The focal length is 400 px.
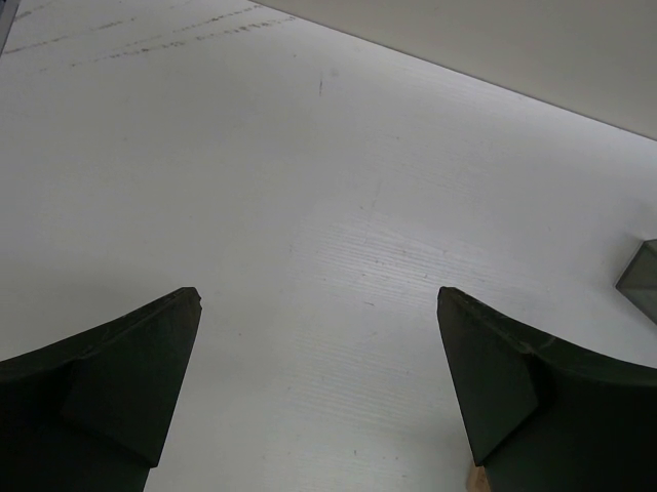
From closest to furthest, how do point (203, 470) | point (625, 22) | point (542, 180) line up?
1. point (625, 22)
2. point (203, 470)
3. point (542, 180)

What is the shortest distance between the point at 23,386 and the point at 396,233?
373mm

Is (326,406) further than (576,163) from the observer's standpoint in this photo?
No

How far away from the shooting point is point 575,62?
1.237 feet

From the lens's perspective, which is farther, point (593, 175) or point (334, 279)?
point (593, 175)

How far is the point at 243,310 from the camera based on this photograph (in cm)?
38.9

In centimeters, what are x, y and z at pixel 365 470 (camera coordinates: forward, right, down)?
(39.8, 3.4, 21.9)

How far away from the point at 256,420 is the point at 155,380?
0.975ft

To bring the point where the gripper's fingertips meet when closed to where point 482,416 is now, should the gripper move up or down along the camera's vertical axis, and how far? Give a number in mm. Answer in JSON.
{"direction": "down", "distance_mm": 28}

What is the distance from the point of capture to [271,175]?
401 mm

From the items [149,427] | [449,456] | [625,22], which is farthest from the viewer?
[449,456]

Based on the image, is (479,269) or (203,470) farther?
(479,269)

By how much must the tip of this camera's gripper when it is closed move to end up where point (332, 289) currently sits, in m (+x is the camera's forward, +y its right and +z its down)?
(0.254, 0.006, 0.022)

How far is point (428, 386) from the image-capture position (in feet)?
1.36

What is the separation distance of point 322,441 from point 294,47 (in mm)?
399

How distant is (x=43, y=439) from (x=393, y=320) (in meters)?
0.36

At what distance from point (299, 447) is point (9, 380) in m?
0.36

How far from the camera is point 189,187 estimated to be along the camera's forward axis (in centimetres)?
38.8

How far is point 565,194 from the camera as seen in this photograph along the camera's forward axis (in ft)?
1.48

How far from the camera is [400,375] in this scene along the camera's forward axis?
1.344 feet

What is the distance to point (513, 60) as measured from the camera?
39.8cm

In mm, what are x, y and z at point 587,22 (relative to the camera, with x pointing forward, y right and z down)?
(327, 211, -189)

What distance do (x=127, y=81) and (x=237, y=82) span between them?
0.10 meters

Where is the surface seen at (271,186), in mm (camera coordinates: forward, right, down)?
(400, -60, -66)

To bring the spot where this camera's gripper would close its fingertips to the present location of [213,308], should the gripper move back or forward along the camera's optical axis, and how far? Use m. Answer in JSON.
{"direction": "forward", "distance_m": 0.235}

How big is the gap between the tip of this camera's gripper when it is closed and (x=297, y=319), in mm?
253

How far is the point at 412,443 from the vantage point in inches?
16.01
